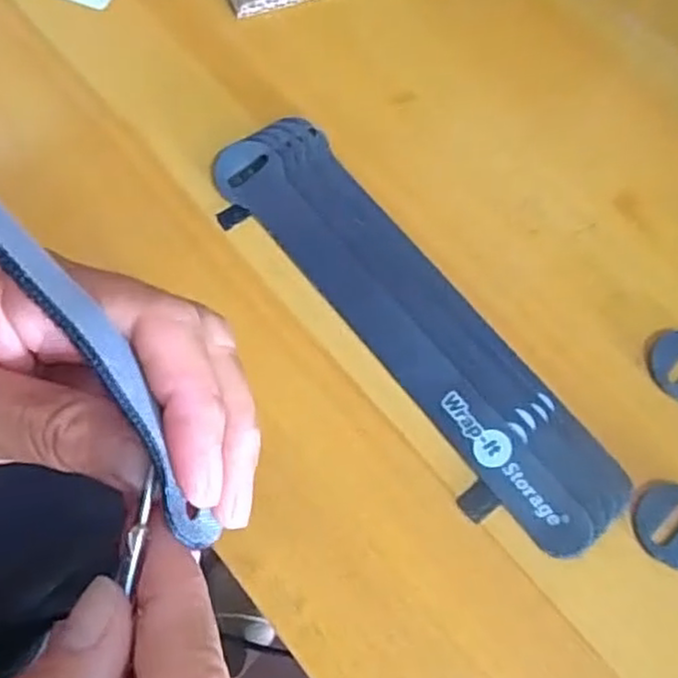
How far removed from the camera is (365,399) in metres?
0.262

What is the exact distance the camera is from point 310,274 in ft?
0.917

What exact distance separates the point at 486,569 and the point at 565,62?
0.234 m

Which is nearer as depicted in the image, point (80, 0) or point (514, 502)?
point (514, 502)

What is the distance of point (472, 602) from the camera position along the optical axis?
0.772 ft

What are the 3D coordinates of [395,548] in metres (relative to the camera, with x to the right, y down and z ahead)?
(0.019, 0.071, 0.243)

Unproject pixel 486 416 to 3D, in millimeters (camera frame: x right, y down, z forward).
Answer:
(52, 28, 255)

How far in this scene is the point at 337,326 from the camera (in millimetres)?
272

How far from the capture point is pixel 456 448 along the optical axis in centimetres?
25.6

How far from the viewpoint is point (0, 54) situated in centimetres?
32.1

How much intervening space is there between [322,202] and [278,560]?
138 mm

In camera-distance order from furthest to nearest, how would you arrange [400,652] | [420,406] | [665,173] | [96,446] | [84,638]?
[665,173]
[420,406]
[400,652]
[96,446]
[84,638]

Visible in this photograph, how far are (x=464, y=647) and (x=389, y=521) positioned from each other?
0.150 feet

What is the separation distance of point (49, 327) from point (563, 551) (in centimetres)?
17.5

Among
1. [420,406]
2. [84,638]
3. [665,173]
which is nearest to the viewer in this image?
[84,638]

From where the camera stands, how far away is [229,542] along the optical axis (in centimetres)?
23.8

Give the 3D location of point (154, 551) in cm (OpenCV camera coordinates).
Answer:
(-4.2, 4.8, 16.2)

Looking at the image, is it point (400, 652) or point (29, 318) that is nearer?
point (29, 318)

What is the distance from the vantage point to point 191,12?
336 millimetres

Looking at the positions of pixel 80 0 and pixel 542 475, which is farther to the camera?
pixel 80 0

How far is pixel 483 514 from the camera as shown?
0.809 feet

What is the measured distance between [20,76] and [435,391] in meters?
0.228

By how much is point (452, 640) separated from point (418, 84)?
0.233 m
